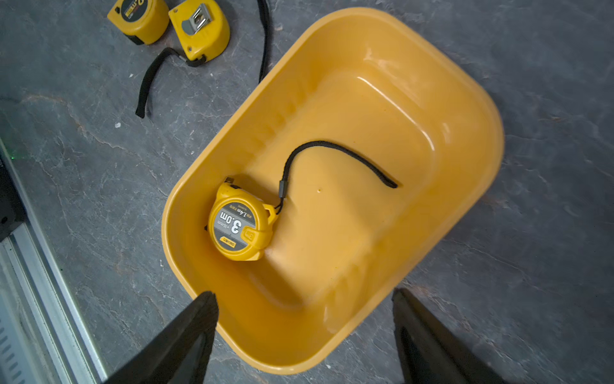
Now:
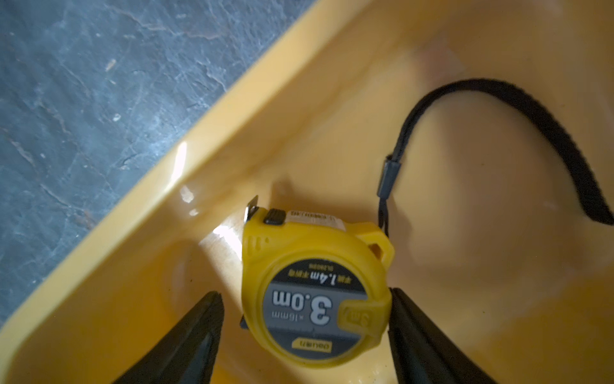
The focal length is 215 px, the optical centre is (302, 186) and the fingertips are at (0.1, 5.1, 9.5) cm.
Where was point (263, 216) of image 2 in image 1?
[231, 184]
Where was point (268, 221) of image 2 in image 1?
[232, 186]
